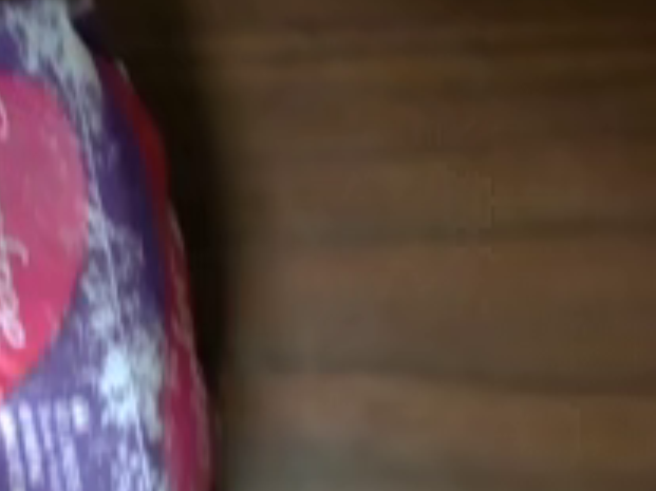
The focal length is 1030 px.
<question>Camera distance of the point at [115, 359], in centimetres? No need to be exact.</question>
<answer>Approximately 15 cm</answer>
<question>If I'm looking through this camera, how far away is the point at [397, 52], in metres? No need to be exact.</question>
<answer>Approximately 0.21 m</answer>
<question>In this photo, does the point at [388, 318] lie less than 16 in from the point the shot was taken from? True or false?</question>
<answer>True</answer>
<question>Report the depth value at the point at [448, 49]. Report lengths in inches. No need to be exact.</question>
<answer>Approximately 8 in</answer>
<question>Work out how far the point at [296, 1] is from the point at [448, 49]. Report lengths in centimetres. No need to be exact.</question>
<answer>Approximately 3 cm</answer>
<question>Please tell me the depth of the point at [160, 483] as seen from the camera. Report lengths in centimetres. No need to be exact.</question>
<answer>Approximately 15 cm</answer>
